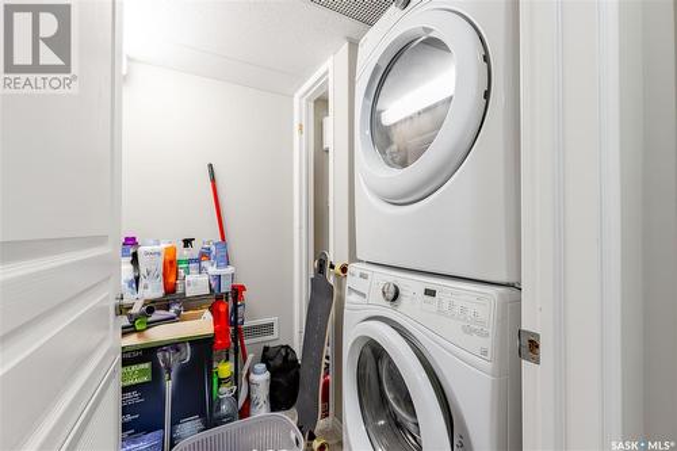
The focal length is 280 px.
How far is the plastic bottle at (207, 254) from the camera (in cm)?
179.7
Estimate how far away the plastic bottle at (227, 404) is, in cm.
155.7
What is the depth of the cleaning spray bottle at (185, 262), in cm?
169.0
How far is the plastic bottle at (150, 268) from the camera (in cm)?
149.4
